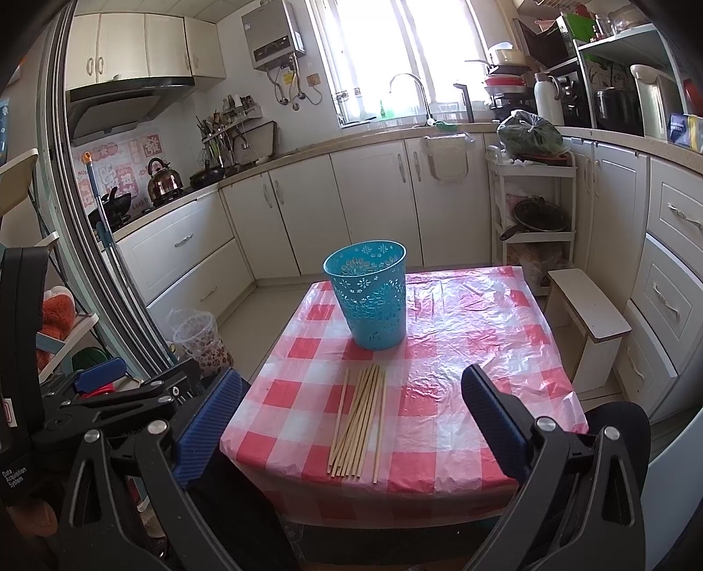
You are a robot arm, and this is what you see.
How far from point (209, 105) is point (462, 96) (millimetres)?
1848 millimetres
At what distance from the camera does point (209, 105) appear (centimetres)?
153.4 centimetres
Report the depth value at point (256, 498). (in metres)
0.310 metres
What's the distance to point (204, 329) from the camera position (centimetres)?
99.1 centimetres
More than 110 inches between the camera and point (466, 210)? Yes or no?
no
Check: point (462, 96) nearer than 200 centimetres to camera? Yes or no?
yes
